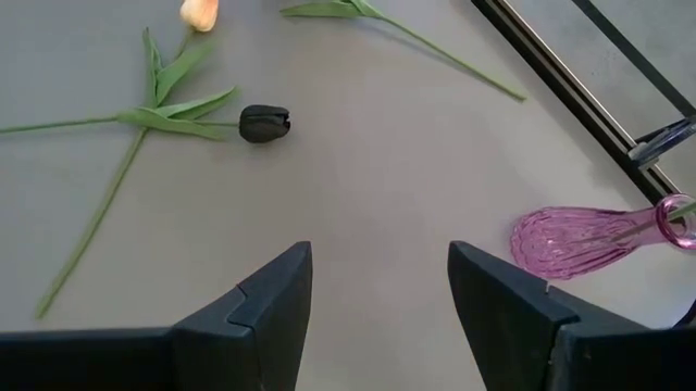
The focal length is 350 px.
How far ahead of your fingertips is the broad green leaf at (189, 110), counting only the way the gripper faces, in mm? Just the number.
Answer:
240
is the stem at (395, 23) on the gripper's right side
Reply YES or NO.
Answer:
YES
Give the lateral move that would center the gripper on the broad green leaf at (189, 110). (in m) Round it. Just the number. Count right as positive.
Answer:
-0.17
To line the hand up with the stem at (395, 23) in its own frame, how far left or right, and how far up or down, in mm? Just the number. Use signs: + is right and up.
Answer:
[33, 98]
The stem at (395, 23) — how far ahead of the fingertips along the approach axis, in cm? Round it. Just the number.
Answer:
34
